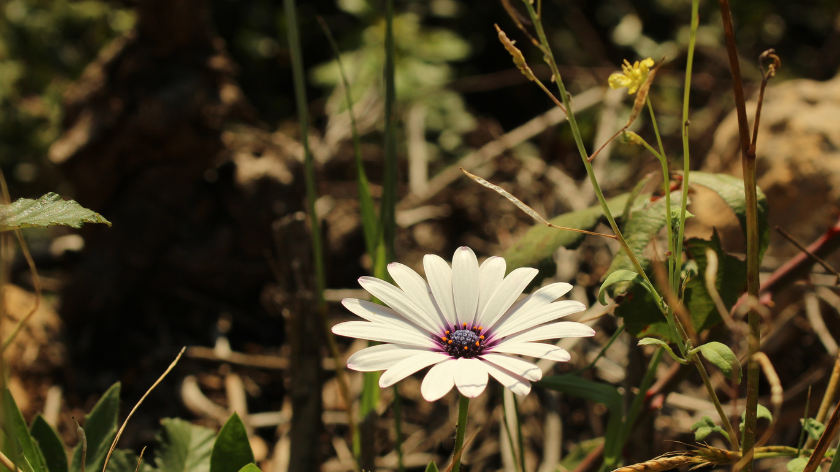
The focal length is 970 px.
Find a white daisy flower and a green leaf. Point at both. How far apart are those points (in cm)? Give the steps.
White daisy flower: pixel (460, 325), depth ≈ 25.4 cm
Green leaf: pixel (558, 237), depth ≈ 28.6 cm
Difference in the image plane ≈ 3.7 cm
Depth difference = 28.6 - 25.4 = 3.2 cm
Total distance = √(difference in the image plane² + depth difference²) = √(3.7² + 3.2²) = 4.9 cm
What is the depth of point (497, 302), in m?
0.251
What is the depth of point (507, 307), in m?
0.249
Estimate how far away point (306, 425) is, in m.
0.339
